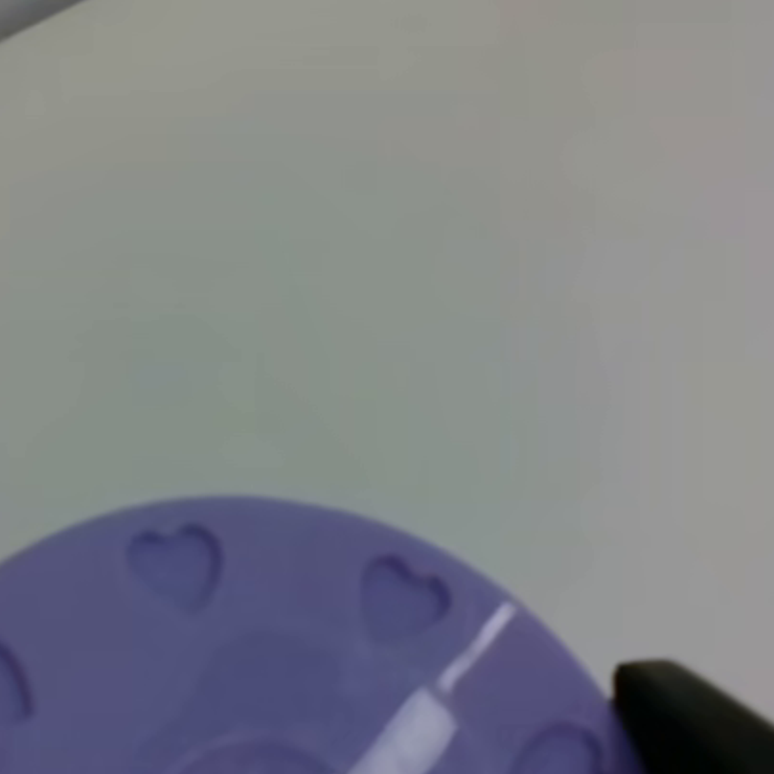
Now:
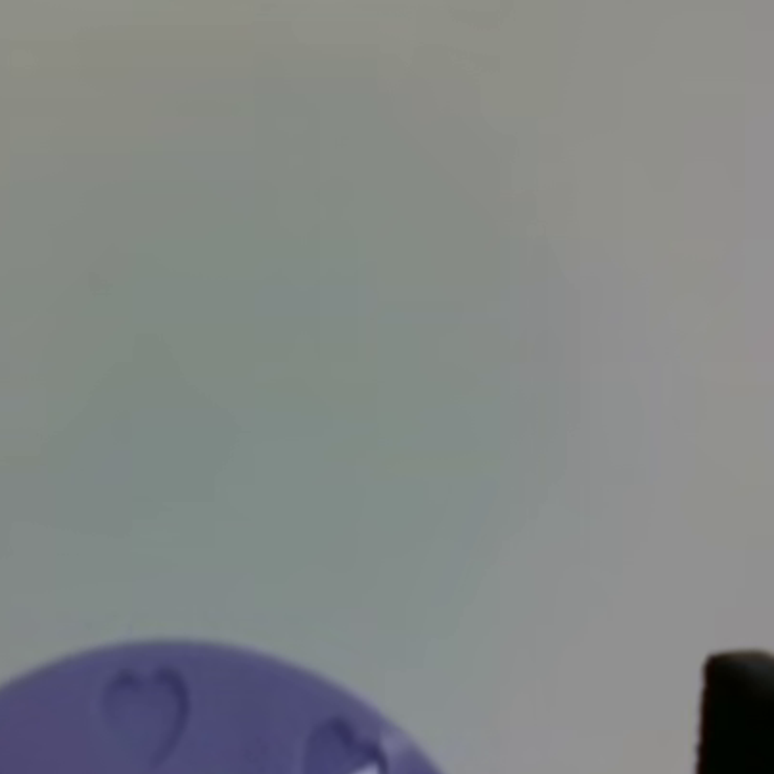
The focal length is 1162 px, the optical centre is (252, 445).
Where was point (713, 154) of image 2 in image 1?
[626, 235]
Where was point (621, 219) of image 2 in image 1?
[541, 309]
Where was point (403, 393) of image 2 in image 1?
[340, 505]
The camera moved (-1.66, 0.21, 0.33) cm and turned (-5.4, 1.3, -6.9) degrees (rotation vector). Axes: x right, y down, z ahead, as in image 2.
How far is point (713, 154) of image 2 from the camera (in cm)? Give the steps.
In image 1: (626, 235)
Lens distortion: small
Corrected for the turn = (626, 235) rotated by (5.4, -1.3, 6.9) degrees = (634, 168)
Disparity in x = 634 - 713 = -79 px
Pixels from centre = 634 - 252 = 382 px
Depth = (focal length * move right - pixels from centre * move ahead) / disparity = (1162 * (-1.66) - 382 * 0.33) / (-79) = (-1928.92 - 126.06) / (-79) = -2054.98 / (-79) = 26.0 cm
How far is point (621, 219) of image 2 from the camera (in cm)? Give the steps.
In image 1: (541, 309)
Lens distortion: small
Corrected for the turn = (541, 309) rotated by (5.4, -1.3, 6.9) degrees = (538, 232)
Disparity in x = 538 - 621 = -83 px
Pixels from centre = 538 - 252 = 286 px
Depth = (focal length * move right - pixels from centre * move ahead) / disparity = (1162 * (-1.66) - 286 * 0.33) / (-83) = (-1928.92 - 94.38) / (-83) = -2023.3 / (-83) = 24.4 cm
